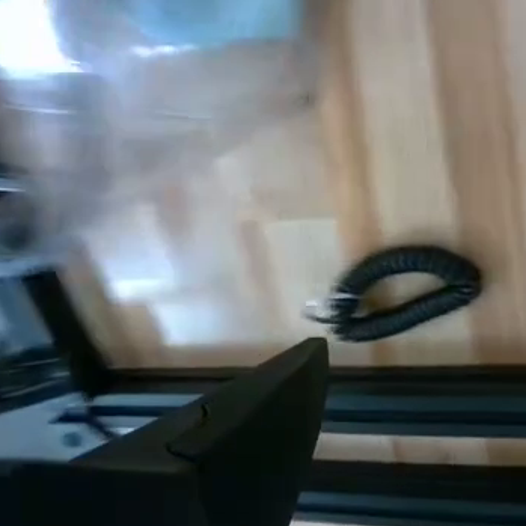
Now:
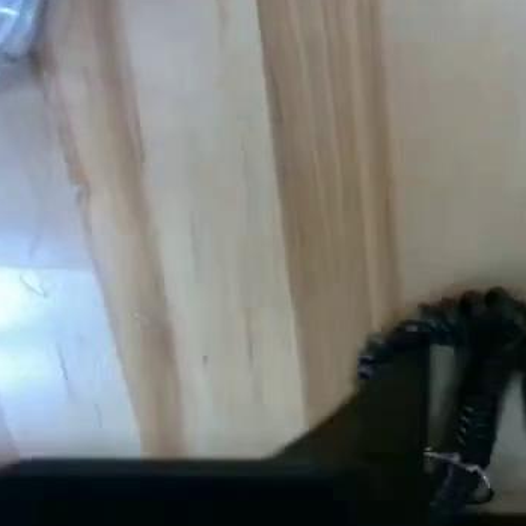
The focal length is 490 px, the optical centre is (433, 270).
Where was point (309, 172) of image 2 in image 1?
[462, 141]
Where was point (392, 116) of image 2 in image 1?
[510, 101]
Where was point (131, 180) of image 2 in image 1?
[359, 159]
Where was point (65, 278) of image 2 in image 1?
[321, 223]
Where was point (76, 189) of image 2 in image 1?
[328, 168]
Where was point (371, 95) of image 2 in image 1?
[497, 90]
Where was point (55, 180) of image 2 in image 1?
[317, 164]
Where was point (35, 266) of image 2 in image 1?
[304, 217]
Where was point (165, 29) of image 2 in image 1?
[378, 70]
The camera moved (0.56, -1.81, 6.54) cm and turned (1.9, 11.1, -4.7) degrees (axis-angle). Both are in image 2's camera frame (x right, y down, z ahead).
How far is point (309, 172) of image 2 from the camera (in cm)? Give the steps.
In image 1: (462, 141)
Lens distortion: small
Corrected for the turn = (462, 141) rotated by (-1.9, -11.1, 4.7) degrees = (377, 157)
Parallax in x = 377 - 309 = 68 px
Pixels from centre = 377 - 433 = -56 px
Depth = (focal length * move right - pixels from centre * move ahead) / parallax = (490 * 0.56 - (-56) * 6.54) / 68 = (274.4 - (-366.24)) / 68 = 640.64 / 68 = 9.4 cm
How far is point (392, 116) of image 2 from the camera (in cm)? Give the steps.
In image 1: (510, 101)
Lens distortion: small
Corrected for the turn = (510, 101) rotated by (-1.9, -11.1, 4.7) degrees = (427, 124)
Parallax in x = 427 - 392 = 35 px
Pixels from centre = 427 - 433 = -6 px
Depth = (focal length * move right - pixels from centre * move ahead) / parallax = (490 * 0.56 - (-6) * 6.54) / 35 = (274.4 - (-39.24)) / 35 = 313.64 / 35 = 9.0 cm
